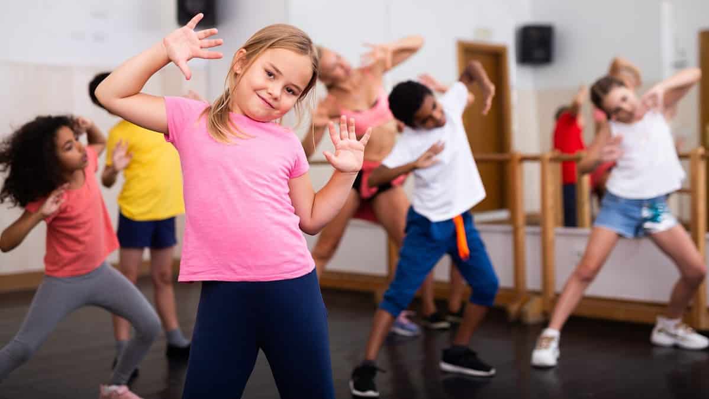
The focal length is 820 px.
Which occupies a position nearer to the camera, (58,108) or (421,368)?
(421,368)

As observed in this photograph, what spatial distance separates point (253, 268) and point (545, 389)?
5.99 feet

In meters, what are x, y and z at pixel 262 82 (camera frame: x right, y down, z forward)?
(-0.19, -0.24, 1.67)

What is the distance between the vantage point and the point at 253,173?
167 cm

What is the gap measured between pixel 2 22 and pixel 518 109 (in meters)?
5.77

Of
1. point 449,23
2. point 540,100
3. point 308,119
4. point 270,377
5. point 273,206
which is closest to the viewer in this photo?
point 273,206

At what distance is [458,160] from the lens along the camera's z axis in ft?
10.5

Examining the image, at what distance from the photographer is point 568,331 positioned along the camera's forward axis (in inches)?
166

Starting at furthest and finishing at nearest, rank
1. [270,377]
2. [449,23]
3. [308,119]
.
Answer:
[449,23] → [308,119] → [270,377]

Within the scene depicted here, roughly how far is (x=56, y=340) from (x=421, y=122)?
2.31 metres

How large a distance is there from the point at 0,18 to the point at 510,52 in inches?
213

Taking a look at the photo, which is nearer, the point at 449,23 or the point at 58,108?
the point at 58,108

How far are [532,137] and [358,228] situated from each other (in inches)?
179

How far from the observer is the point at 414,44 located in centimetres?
436

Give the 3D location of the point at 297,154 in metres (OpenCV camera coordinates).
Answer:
(-0.12, -0.10, 1.74)

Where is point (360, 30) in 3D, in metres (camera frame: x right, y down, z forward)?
(0.05, -1.37, 6.59)

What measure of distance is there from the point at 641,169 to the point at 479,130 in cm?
523

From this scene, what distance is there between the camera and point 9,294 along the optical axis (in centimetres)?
585

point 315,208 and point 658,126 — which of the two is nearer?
point 315,208

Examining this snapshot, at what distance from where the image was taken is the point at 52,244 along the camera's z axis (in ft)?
9.27

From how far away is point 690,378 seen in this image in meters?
3.21

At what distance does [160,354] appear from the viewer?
3.84 m

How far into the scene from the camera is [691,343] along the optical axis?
12.2 ft
